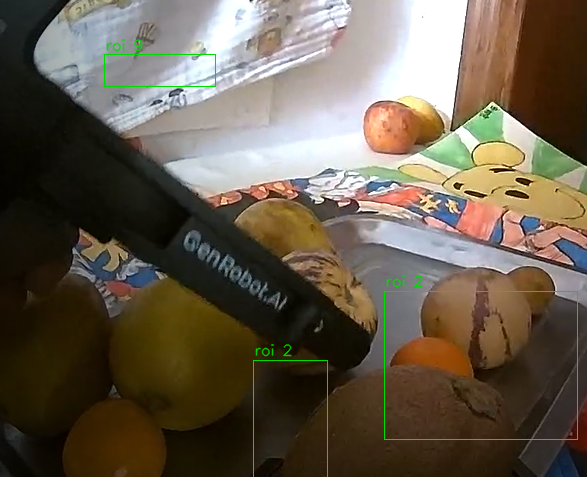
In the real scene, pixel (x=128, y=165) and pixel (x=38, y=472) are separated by 114 mm, point to point.
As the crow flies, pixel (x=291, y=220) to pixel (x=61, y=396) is 141 mm.
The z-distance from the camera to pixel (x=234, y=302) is 153 mm.
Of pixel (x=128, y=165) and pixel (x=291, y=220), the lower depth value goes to pixel (x=128, y=165).
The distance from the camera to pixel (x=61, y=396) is 182 mm.
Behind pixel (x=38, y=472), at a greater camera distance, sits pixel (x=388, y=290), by 142 mm.
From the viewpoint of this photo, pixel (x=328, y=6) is 570 mm away.
